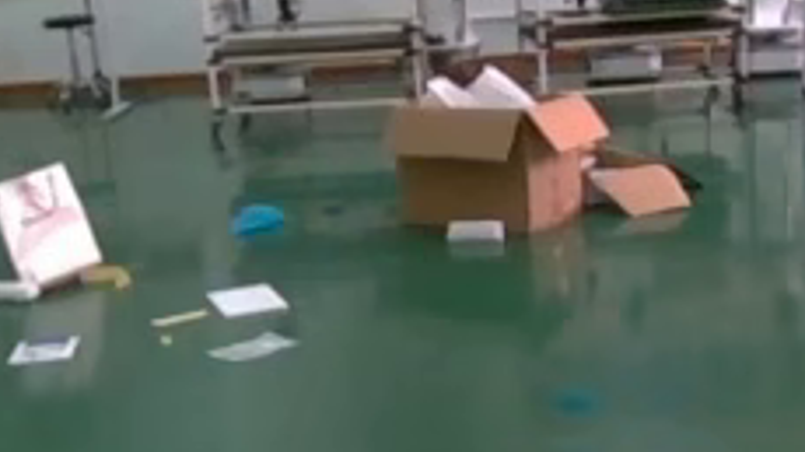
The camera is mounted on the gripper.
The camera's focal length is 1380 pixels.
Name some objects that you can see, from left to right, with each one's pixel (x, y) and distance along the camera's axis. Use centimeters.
- white paper sheet: [264, 299]; 407.4 cm
- flattened cardboard box: [519, 169]; 423.9 cm

